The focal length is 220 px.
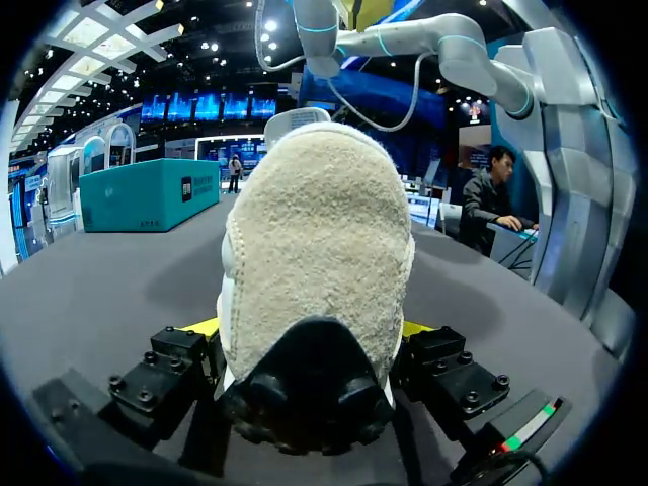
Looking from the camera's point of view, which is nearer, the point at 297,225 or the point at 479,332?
the point at 297,225

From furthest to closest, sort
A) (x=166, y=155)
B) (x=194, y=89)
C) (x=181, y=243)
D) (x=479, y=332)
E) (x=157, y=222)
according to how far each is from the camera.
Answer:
(x=166, y=155) > (x=194, y=89) > (x=157, y=222) > (x=181, y=243) > (x=479, y=332)

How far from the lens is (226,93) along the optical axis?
406.5 cm

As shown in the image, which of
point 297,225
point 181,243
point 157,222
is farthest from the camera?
point 157,222

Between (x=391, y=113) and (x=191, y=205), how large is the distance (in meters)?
2.572

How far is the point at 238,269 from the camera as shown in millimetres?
62

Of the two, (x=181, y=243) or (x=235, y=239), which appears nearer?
(x=235, y=239)

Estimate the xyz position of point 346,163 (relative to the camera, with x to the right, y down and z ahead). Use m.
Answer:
(0.009, -0.024, 0.062)

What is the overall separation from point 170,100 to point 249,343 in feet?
20.740

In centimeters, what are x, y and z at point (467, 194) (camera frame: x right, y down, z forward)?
(95.5, -30.4, 109.9)

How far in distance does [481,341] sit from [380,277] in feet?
0.492

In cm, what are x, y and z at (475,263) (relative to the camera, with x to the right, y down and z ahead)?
(26.1, 3.5, 28.3)

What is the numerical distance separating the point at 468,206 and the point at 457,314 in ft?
4.166

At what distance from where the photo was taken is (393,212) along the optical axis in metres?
0.066

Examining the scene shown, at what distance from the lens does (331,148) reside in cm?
6.2

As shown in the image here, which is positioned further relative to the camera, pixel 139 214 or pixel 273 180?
pixel 139 214

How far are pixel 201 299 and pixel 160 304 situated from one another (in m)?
0.042

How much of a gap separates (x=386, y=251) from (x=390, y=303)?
0.66 inches

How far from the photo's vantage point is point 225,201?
0.685 m

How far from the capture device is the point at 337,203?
0.062m

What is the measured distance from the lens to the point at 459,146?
11.235 feet

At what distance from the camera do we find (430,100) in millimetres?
2271

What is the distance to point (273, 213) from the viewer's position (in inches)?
2.42
